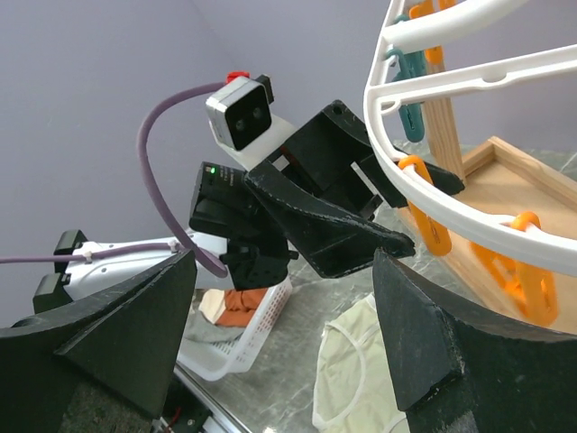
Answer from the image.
What's the z-distance of pixel (x=32, y=142) from the camera? Reply in plain English. Approximately 70.2 centimeters.
Of pixel (x=453, y=68) and pixel (x=485, y=335), which one is farther from the camera? Reply in plain English. Pixel (x=453, y=68).
Identify the one closer to the camera: pixel (x=449, y=161) or pixel (x=438, y=369). Reply in plain English. Pixel (x=438, y=369) is nearer the lens.
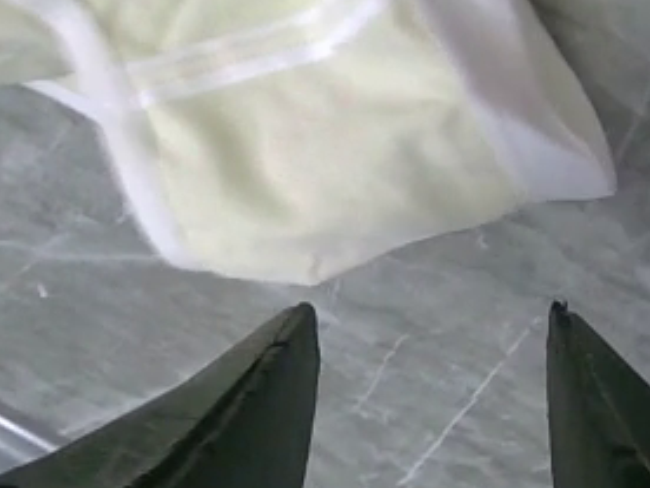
What's the z-distance of pixel (x=243, y=328) from the camera? Reply in plain English. Approximately 24.3 centimeters.
Identify the one closer to the camera: pixel (x=639, y=279) or pixel (x=608, y=76). Reply in plain English. Pixel (x=608, y=76) is nearer the lens.
